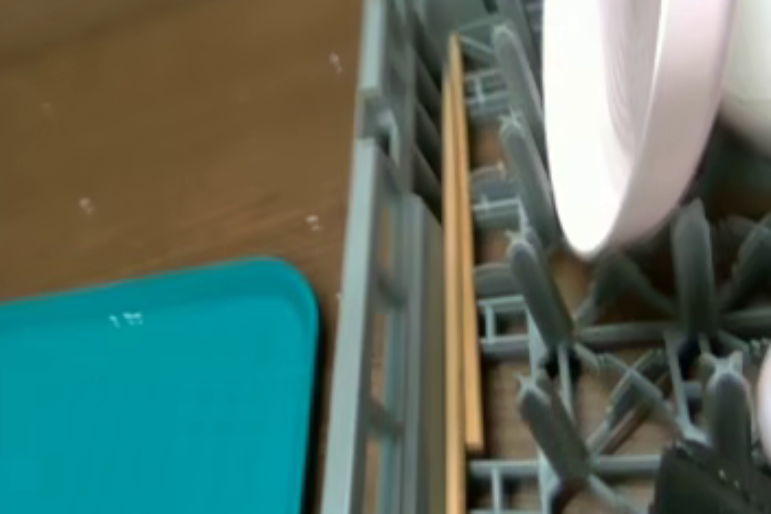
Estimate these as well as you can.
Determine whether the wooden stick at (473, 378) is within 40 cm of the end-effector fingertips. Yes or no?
Yes
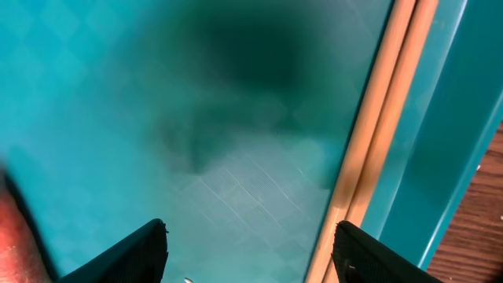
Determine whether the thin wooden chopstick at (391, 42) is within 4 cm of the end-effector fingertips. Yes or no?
No
